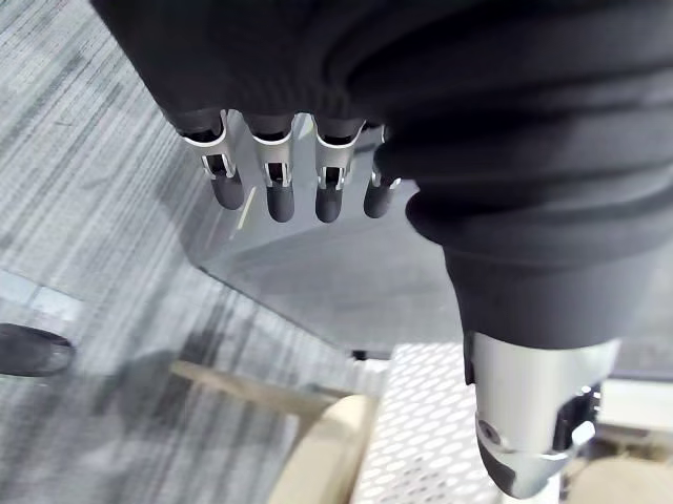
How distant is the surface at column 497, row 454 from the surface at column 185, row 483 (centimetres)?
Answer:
67.4
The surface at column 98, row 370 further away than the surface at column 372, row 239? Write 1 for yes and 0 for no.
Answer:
1
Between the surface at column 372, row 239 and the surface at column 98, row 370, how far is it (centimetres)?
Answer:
48.0
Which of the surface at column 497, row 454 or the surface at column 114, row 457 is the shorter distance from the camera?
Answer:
surface at column 497, row 454
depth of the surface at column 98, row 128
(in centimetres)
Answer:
54.4
